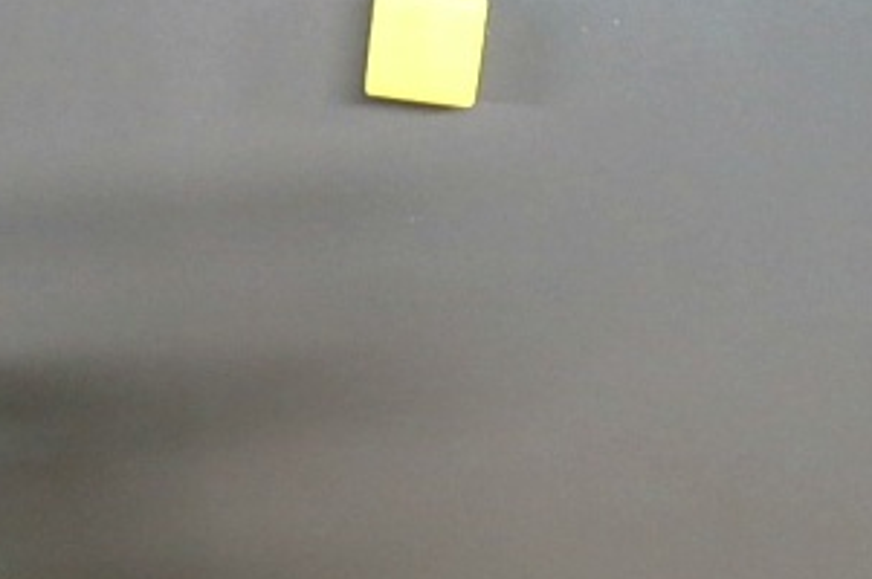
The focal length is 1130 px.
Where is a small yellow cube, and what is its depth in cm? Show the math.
Location: (424, 27)
Edges: (369, 38), (481, 52)
Size in the image = sqrt((481 - 369)^2 + (52 - 38)^2) = 113 px
True size: about 5.2 cm
Distance from the camera = focal length * true size / size in the image = 1130 * 5.2 / 113 = 52.0 cm
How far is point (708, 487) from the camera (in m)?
0.598
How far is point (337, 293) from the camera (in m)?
0.578
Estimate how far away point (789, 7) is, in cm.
54.2
